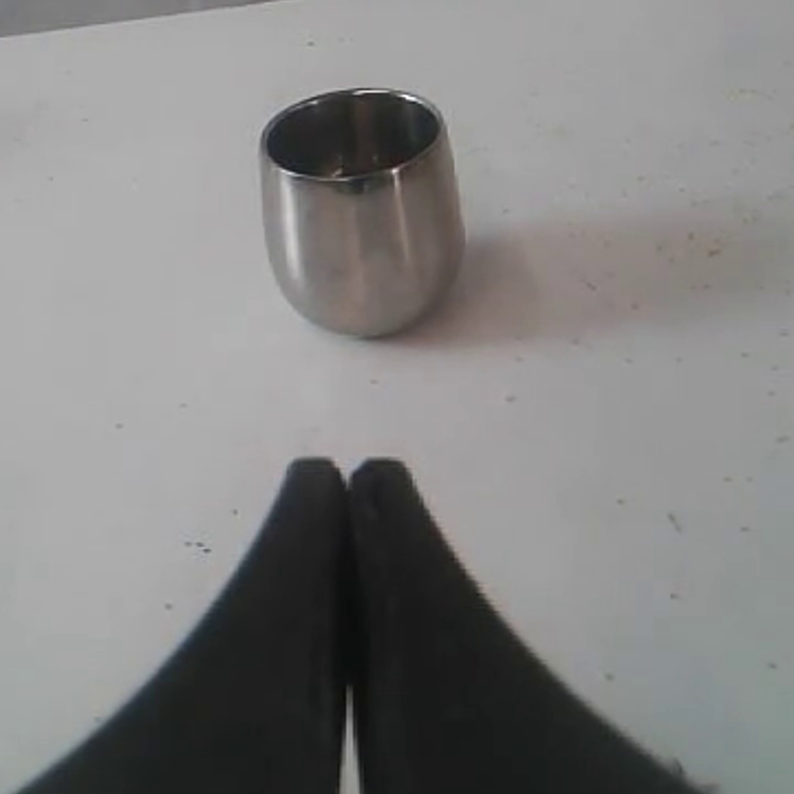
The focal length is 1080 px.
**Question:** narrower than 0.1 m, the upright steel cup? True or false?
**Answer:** True.

